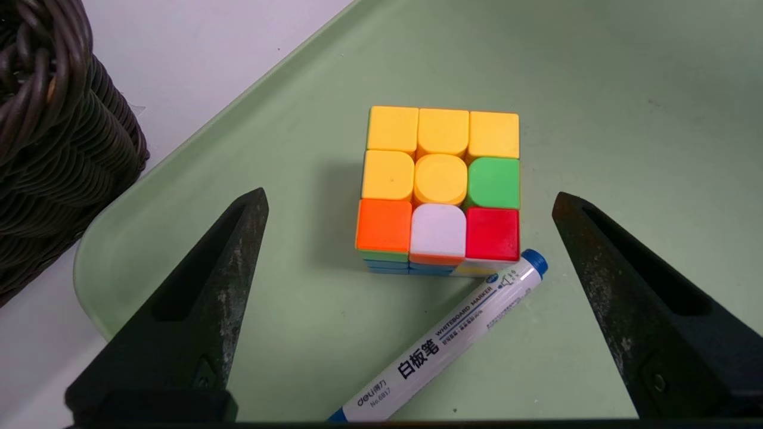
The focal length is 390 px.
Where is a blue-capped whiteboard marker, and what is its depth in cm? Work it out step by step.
Location: (443, 342)
Edge pixels: (429, 331), (454, 360)
Size in the image = √((454 - 429)² + (360 - 331)²) = 38 px
Physical size ≈ 1.5 cm
Depth = focal length × physical size / size in the image = 390 × 1.5 / 38 = 15.4 cm
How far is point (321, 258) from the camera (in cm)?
18.7
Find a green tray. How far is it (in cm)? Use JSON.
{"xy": [596, 89], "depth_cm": 20.3}
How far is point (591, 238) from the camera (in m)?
0.100
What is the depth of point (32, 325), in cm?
18.6
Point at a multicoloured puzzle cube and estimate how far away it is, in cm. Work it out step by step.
Location: (439, 185)
Edge pixels: (362, 188), (519, 195)
Size in the image = √((519 - 362)² + (195 - 188)²) = 157 px
Physical size ≈ 5.4 cm
Depth = focal length × physical size / size in the image = 390 × 5.4 / 157 = 13.4 cm
